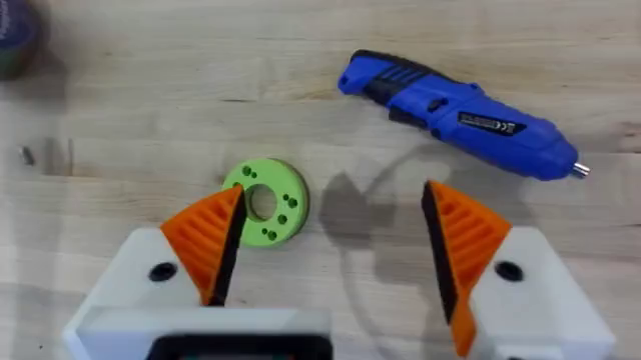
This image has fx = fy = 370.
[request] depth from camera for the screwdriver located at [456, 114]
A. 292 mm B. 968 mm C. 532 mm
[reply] A
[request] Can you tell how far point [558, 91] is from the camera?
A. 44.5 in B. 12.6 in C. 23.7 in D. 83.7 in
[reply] B
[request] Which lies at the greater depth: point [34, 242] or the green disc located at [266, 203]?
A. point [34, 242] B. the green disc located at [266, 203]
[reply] A
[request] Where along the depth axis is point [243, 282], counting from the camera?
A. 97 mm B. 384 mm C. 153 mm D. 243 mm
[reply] B
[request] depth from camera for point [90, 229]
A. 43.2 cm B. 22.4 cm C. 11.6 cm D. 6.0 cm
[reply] A
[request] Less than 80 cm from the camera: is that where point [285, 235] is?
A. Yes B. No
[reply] A
